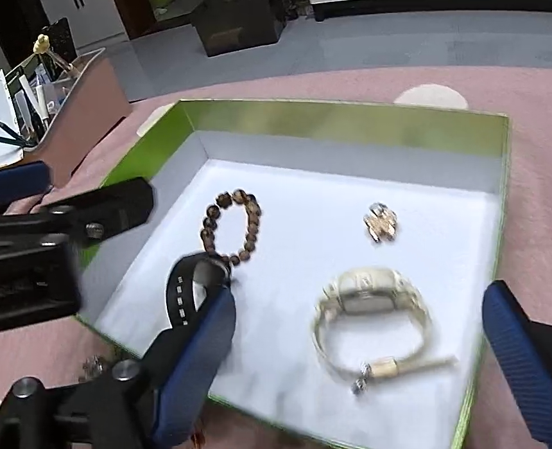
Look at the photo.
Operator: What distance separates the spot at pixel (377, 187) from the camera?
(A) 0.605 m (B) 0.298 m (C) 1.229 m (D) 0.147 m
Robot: B
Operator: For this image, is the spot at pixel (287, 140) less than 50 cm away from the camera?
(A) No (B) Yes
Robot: B
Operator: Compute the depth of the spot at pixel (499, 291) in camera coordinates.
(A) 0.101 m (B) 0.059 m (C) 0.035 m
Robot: A
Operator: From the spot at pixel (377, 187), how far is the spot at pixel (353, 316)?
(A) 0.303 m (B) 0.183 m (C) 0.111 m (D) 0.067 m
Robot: C
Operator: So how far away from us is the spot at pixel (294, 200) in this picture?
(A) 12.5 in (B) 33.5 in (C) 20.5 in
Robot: A
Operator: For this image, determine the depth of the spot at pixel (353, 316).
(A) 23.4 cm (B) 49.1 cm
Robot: A
